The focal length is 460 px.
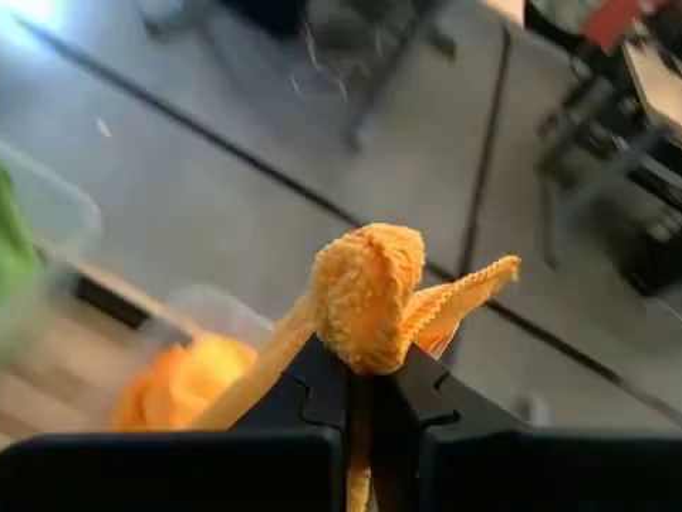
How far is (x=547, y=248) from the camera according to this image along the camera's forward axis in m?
2.603

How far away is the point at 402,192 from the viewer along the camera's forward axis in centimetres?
236.1

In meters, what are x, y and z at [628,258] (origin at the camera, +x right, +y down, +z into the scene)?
(1.787, 0.014, 2.965)

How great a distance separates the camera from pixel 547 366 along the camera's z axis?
82.01 inches

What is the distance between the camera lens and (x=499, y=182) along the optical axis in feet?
9.324

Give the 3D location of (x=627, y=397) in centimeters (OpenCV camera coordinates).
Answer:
(131.5, 65.3, 218.9)

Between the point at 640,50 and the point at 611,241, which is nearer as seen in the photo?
the point at 640,50

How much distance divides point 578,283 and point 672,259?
59.5cm

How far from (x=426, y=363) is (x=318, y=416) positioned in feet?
0.086

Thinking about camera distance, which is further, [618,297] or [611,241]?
[611,241]

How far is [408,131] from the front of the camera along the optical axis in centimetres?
273.8

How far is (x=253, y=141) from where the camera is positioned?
82.60 inches

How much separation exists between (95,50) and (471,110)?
2370 mm

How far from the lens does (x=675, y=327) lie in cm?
271.7

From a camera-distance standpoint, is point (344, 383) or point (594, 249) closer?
point (344, 383)

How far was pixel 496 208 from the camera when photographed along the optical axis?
8.702 ft

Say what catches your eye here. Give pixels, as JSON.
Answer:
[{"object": "orange towel", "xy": [370, 300]}]

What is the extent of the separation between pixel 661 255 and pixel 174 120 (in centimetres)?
272.6
